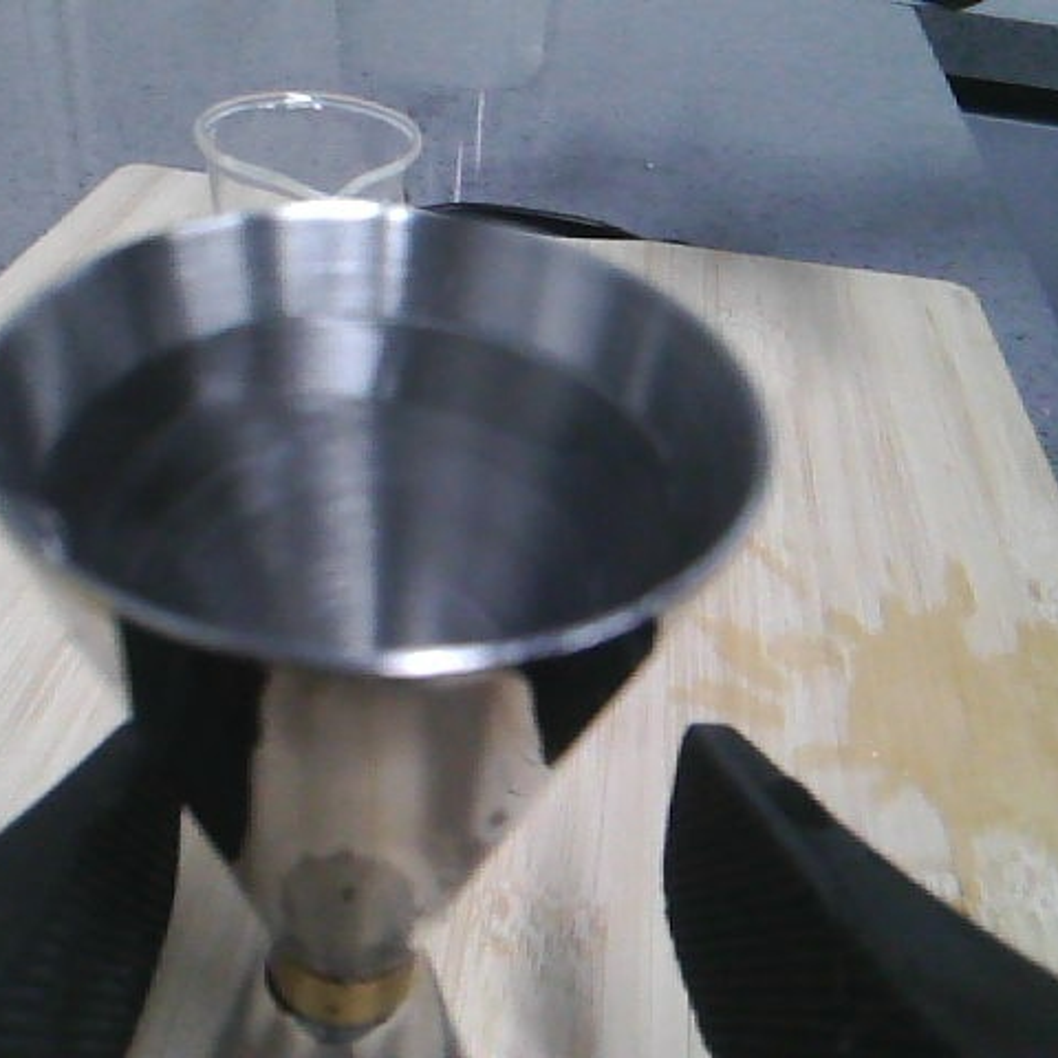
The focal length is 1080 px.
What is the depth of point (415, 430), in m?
0.09
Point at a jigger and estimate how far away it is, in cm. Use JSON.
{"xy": [366, 479], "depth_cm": 9.3}
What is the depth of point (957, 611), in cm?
22.3
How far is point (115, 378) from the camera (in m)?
0.08
